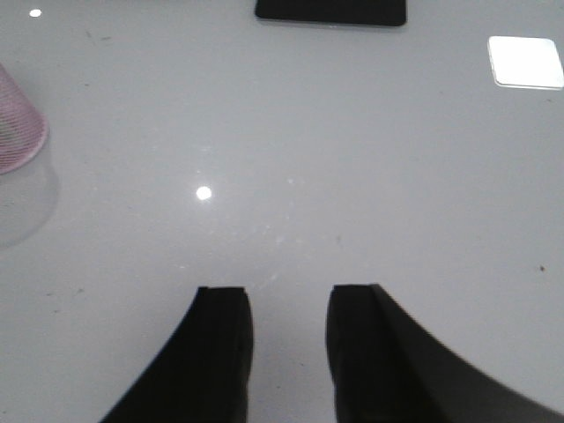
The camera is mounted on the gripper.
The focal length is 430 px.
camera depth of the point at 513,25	0.463 metres
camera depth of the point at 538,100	0.410 metres
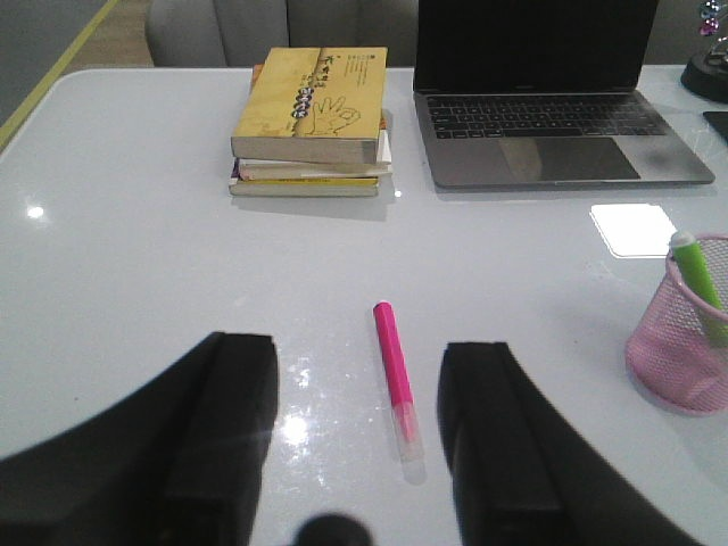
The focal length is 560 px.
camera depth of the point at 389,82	0.781 metres
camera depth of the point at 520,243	0.534 metres
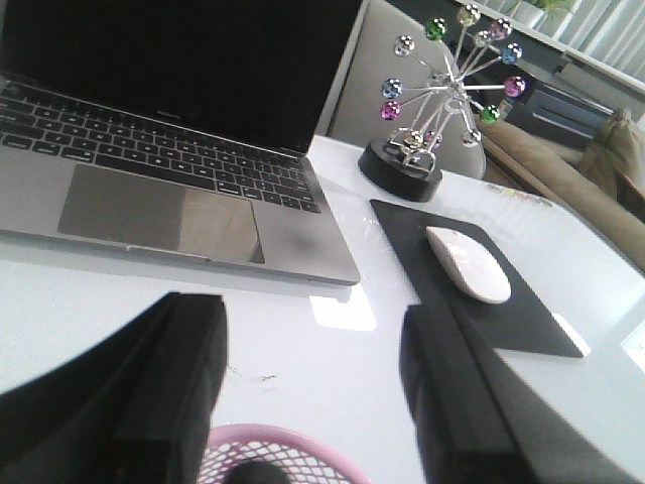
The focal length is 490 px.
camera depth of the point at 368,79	0.855 metres
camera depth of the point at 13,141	0.364 metres
